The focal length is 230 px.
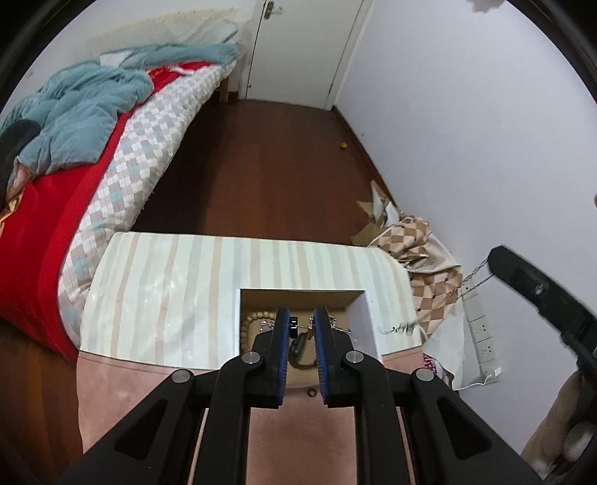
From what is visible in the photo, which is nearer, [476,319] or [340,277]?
[340,277]

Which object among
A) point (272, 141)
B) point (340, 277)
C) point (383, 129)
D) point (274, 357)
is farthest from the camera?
point (272, 141)

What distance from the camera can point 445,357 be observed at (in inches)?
24.12

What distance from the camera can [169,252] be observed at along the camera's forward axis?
13.61 inches

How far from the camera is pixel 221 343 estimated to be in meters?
0.293

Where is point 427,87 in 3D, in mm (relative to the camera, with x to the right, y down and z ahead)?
(662, -867, 821)

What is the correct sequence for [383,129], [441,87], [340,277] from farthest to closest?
1. [383,129]
2. [441,87]
3. [340,277]

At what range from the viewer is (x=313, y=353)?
31.4 centimetres

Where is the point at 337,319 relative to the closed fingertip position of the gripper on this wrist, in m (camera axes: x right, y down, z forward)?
(0.060, 0.072, 0.223)

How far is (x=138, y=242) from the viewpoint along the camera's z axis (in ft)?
1.107

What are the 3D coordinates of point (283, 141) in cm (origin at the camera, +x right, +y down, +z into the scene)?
(-12.0, -77.3, 145.2)

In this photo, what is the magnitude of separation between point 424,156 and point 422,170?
0.078 metres

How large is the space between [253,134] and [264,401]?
64.94 inches

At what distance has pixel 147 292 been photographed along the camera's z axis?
298mm

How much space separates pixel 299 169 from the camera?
1.300 m

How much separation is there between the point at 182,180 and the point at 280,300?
40.68 inches

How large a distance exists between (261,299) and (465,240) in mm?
853

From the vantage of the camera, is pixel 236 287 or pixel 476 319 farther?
pixel 476 319

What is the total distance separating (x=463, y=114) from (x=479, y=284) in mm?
718

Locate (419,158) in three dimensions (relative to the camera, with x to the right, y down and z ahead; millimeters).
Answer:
(613, -485, 991)

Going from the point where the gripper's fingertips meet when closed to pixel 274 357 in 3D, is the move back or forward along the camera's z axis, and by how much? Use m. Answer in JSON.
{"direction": "back", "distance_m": 0.046}

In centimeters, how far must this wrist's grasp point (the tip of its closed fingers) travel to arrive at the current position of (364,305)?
20.5

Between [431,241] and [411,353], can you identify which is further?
[431,241]

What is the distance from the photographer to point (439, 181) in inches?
34.51

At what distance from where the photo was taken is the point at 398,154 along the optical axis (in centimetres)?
116.2

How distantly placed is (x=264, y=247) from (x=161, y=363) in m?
0.258

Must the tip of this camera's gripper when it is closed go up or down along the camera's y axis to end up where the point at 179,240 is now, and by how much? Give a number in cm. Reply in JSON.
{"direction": "up", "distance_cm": 5.8}
